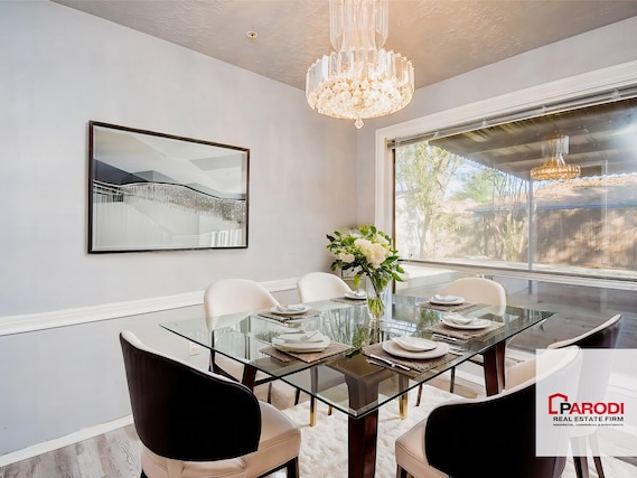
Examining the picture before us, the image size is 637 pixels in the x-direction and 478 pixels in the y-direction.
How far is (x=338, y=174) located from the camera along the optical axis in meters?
3.76

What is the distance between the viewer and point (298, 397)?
101 inches

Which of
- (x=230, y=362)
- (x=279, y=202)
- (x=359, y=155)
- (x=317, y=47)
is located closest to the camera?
(x=230, y=362)

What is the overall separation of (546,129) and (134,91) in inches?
117

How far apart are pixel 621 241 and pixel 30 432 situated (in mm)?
3769

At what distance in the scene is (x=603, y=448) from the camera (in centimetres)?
219

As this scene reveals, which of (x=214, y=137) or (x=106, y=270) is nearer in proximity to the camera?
(x=106, y=270)

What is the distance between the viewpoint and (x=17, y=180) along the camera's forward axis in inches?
75.5

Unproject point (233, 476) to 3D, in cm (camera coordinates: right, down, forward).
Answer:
(-27, 76, 113)

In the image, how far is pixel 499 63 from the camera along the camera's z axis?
284 centimetres

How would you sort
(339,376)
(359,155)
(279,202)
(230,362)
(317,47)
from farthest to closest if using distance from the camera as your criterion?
(359,155)
(279,202)
(317,47)
(230,362)
(339,376)

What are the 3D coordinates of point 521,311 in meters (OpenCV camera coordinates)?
(1.19, 0.43, 2.16)

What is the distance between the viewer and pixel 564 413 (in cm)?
107

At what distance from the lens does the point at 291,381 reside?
4.03 ft

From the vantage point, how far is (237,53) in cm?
267

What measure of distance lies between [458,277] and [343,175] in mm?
1524

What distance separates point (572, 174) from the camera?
2.60 metres

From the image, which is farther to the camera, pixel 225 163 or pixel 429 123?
pixel 429 123

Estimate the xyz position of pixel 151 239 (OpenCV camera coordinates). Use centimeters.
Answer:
(-114, 0, 239)

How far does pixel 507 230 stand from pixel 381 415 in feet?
5.76

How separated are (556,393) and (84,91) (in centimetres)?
270

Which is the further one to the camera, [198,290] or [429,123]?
[429,123]

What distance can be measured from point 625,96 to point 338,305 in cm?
226
